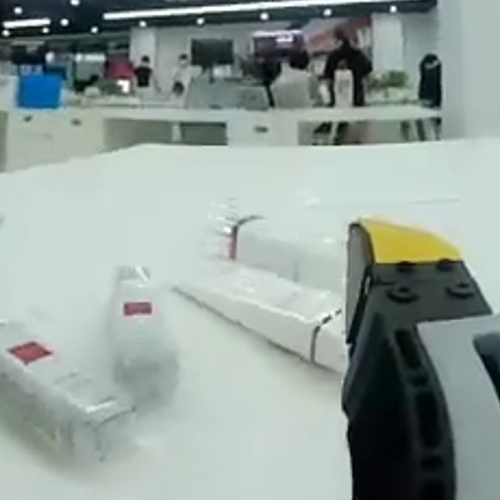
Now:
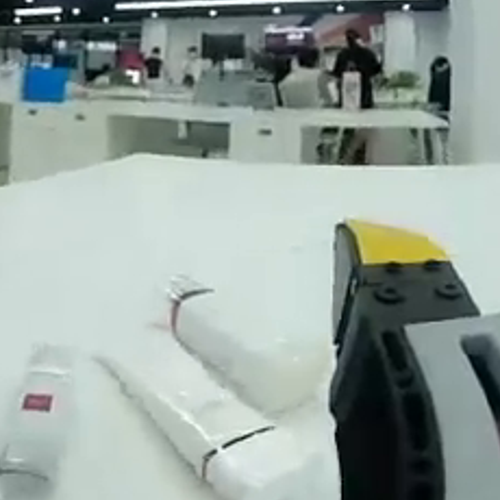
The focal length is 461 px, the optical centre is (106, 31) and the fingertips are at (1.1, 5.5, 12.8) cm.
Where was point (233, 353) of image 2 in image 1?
[298, 261]
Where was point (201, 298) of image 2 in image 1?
[258, 223]
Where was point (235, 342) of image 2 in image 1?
[301, 249]
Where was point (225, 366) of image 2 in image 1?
[293, 271]
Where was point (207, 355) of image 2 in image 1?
[274, 268]
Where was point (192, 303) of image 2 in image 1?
[250, 227]
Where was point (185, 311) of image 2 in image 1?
[245, 236]
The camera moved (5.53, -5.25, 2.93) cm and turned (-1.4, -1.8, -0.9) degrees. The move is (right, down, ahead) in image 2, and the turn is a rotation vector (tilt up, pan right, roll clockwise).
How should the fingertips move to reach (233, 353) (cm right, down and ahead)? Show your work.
Match in image 1: (298, 261)
Lens distortion: too large to triangulate
Estimated depth ≈ 23.3 cm
Right of the camera ≈ 8.1 cm
Down from the camera ≈ 20.6 cm
From the fingertips = (right, down, depth) − fingertips = (8.1, 20.6, 23.3) − (1.1, 5.5, 12.8) = (7.0, 15.1, 10.5) cm
Between the fingers? no
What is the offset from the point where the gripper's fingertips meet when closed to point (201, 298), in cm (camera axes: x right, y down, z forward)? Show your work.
Match in image 1: (258, 223)
Lens distortion: too large to triangulate
Estimated depth ≈ 29.9 cm
Right of the camera ≈ 7.1 cm
Down from the camera ≈ 20.1 cm
From the fingertips = (right, down, depth) − fingertips = (7.1, 20.1, 29.9) − (1.1, 5.5, 12.8) = (6.0, 14.6, 17.1) cm
Between the fingers? no
